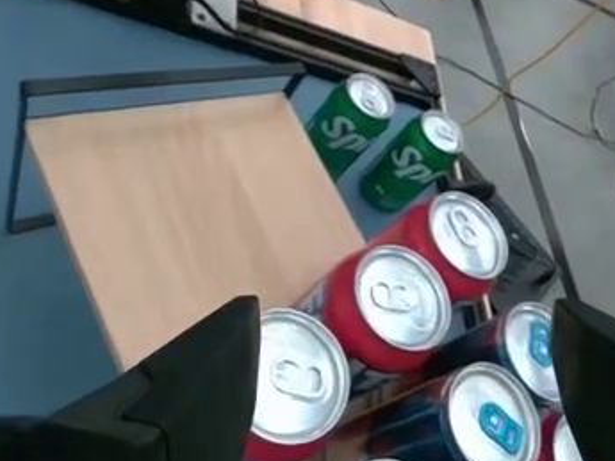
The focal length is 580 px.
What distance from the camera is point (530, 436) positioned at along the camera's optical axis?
25.0 centimetres

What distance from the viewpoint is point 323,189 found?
448 mm

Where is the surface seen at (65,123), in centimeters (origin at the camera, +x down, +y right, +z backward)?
(-6.7, -15.0, -37.2)

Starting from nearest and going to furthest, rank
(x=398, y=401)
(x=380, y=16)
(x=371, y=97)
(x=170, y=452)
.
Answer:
(x=170, y=452) → (x=398, y=401) → (x=371, y=97) → (x=380, y=16)

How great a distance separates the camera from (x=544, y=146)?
247.7 centimetres

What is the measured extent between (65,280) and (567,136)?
103.06 inches

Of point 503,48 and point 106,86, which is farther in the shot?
point 503,48

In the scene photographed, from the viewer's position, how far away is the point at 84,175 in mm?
360

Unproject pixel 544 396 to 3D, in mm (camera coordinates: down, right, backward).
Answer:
(79, 113, -266)

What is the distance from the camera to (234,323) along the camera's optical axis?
0.296 feet

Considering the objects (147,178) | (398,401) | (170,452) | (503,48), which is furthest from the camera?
(503,48)

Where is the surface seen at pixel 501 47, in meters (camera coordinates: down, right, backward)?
(-0.899, 0.953, -2.734)

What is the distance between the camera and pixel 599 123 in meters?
2.820

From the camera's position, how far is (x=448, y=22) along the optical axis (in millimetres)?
2620

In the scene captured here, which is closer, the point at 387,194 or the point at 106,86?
the point at 106,86

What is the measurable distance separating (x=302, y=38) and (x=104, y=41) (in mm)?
246

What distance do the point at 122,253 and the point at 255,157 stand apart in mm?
129

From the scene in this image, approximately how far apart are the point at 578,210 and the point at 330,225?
2.252 meters

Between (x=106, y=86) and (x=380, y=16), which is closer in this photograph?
(x=106, y=86)

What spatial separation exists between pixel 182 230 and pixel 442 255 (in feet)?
0.552

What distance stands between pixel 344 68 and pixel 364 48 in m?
0.055

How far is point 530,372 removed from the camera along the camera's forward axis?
10.61 inches

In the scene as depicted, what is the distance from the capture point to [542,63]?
9.311ft
